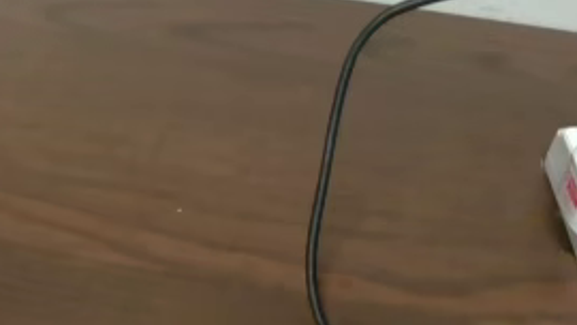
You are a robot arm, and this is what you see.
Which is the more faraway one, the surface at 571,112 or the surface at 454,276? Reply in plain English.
The surface at 571,112 is farther.

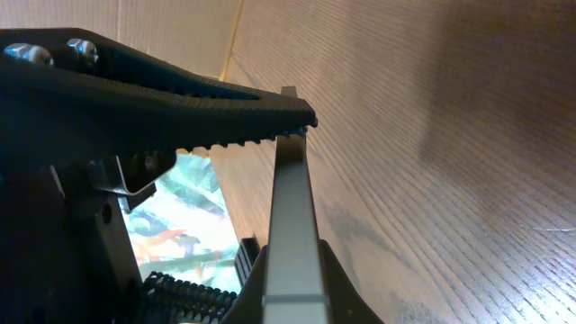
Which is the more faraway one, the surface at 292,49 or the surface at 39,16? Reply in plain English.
The surface at 39,16 is farther.

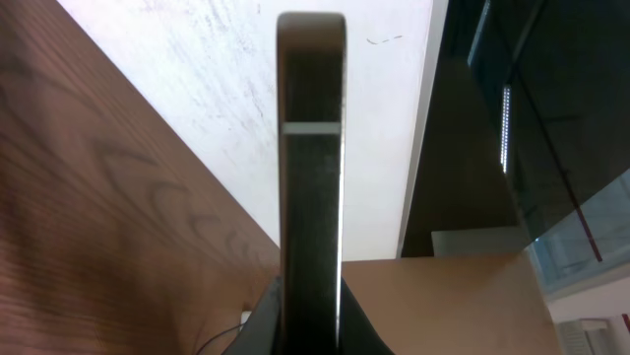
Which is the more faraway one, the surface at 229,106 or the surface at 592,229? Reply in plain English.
The surface at 592,229 is farther.

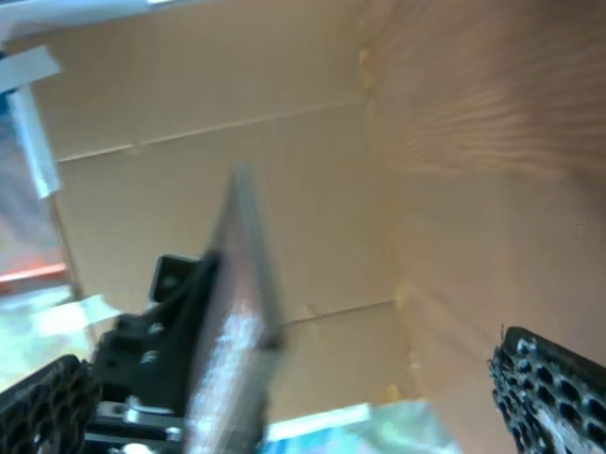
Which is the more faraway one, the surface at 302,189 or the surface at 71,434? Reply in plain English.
The surface at 302,189 is farther.

